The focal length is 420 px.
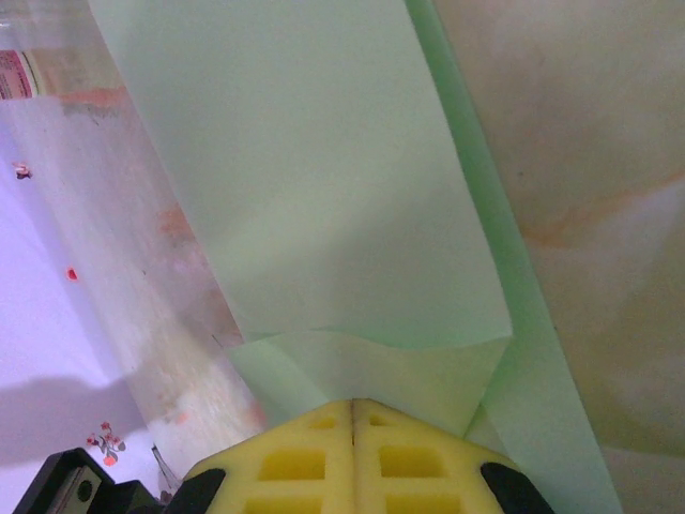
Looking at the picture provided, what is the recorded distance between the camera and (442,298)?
62 millimetres

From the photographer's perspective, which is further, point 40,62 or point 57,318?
point 57,318

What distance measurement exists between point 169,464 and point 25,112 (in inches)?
17.78

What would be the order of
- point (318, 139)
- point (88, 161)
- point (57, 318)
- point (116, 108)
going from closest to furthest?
point (318, 139)
point (116, 108)
point (88, 161)
point (57, 318)

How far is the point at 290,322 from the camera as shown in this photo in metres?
0.103

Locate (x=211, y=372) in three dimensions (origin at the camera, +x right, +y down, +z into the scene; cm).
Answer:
(-6.1, 5.2, 18.9)

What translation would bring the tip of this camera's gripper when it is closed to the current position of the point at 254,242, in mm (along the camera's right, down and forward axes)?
(-24, -40, 10)

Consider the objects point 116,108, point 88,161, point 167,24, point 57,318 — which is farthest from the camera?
point 57,318

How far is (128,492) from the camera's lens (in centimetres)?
14.1

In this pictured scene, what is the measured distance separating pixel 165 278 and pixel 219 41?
0.446 ft

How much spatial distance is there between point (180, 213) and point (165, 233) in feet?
0.093

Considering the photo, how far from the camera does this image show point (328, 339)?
3.57 inches

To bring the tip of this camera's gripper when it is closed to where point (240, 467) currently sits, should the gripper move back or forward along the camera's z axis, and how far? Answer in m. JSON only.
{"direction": "back", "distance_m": 0.028}

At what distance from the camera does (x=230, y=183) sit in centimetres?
10.0

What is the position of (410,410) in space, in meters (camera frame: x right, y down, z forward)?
(0.012, 0.029, 0.079)

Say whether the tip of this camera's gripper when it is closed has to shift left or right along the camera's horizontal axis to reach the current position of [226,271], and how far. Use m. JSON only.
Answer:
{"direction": "left", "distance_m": 0.037}

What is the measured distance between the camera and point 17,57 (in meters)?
0.255

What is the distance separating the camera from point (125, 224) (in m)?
0.214

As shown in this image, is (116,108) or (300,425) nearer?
(300,425)

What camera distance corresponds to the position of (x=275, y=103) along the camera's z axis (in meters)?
0.075

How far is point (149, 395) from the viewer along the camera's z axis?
0.425 m

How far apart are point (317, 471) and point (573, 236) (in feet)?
0.185

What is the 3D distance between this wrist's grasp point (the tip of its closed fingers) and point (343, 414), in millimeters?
13

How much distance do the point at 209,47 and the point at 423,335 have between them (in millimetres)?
72

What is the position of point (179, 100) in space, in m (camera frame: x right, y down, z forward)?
(-0.042, -0.040, 0.105)

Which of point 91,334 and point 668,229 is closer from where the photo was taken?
point 668,229
